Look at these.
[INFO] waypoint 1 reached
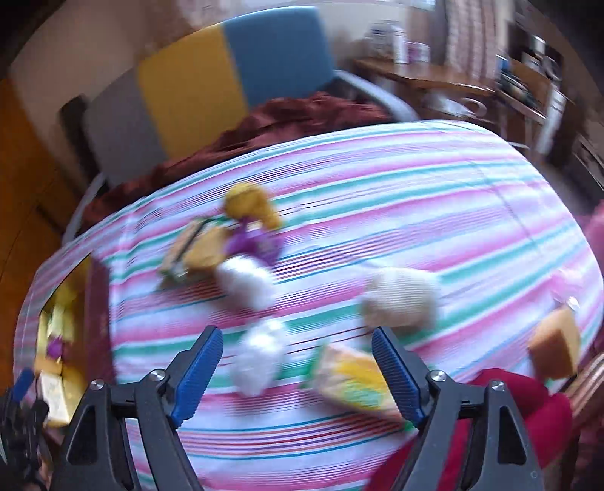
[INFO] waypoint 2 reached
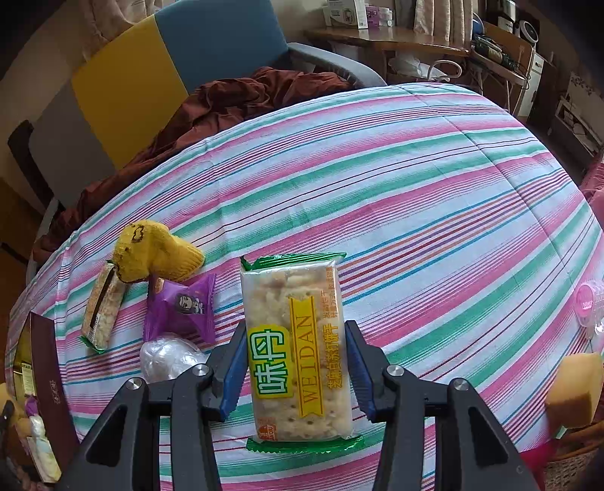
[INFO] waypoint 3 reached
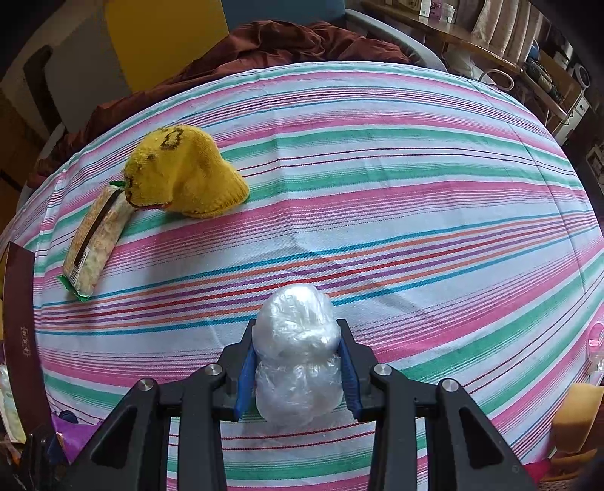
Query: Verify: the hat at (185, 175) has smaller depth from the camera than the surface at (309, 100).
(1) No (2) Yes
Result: (2)
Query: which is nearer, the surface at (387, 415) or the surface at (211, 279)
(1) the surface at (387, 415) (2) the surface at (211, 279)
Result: (1)
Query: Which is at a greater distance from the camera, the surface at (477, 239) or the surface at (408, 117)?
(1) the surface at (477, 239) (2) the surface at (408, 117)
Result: (2)
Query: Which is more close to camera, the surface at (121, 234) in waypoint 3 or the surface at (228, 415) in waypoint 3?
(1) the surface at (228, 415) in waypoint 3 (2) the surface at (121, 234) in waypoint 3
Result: (1)
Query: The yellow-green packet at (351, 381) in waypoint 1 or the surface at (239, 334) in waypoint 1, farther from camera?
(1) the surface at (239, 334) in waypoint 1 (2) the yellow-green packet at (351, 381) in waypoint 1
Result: (1)
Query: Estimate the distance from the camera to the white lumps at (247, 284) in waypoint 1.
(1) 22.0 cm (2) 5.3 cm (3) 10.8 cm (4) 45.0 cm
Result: (1)
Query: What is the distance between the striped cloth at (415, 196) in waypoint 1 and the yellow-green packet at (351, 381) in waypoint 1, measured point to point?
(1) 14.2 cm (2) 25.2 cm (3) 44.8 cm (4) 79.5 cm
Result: (2)
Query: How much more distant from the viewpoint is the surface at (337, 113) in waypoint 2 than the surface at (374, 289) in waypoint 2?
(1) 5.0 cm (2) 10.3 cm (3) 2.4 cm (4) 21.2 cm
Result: (2)
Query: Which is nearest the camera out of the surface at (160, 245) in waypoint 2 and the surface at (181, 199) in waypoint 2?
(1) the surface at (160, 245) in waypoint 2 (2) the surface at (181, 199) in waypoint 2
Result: (1)
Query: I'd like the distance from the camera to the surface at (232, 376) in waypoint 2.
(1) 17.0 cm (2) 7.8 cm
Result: (2)
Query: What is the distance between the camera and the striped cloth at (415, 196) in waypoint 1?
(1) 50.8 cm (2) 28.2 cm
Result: (2)
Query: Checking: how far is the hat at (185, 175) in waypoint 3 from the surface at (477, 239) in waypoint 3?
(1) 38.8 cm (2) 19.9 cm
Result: (2)
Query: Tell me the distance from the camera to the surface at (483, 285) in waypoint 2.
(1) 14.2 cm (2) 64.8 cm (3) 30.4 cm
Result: (1)
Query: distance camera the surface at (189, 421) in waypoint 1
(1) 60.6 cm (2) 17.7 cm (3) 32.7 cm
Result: (2)
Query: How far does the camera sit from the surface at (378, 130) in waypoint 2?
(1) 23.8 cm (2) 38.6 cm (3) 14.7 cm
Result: (1)
